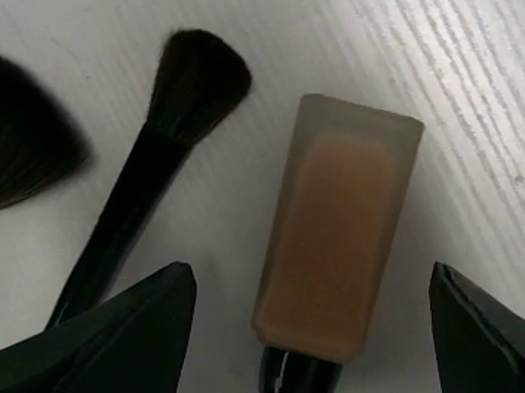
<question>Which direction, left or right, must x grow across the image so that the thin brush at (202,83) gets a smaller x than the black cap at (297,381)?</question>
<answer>right</answer>
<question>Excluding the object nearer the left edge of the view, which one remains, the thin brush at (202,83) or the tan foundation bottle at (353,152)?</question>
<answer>the tan foundation bottle</answer>
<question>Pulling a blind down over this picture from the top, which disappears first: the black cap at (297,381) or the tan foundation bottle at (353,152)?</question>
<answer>the tan foundation bottle</answer>
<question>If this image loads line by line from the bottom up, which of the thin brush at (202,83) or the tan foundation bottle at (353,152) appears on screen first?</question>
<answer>the tan foundation bottle</answer>
